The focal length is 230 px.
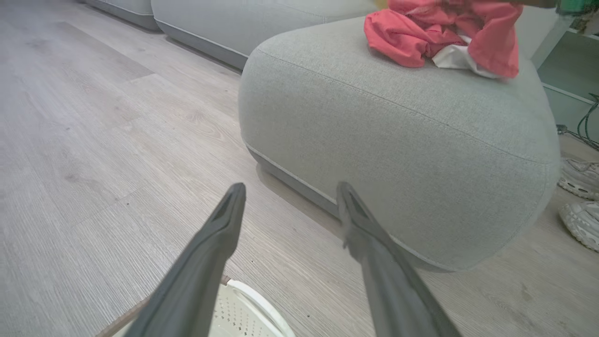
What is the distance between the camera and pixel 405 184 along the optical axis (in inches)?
14.46

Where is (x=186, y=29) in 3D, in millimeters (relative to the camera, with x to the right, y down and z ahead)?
(-606, -722, 1222)

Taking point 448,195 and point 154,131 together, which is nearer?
point 448,195

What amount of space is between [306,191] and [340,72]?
0.921ft

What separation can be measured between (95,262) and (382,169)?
58.7cm

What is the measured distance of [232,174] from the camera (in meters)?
0.668

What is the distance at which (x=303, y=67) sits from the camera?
423 millimetres

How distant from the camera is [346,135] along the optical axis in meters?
0.397

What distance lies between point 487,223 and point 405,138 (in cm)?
17.3

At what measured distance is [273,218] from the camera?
0.578m

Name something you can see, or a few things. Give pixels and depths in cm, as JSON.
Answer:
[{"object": "grey-green seat", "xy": [398, 150], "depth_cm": 35.4}]

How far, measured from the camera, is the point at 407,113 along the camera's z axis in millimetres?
338

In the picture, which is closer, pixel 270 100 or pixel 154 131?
pixel 270 100

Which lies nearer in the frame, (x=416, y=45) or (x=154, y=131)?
(x=416, y=45)

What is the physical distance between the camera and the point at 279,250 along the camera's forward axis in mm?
519

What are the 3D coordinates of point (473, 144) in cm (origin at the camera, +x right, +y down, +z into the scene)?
(24.1, -2.3, 30.5)

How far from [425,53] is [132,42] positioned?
5.307 ft

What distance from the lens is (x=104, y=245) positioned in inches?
18.65
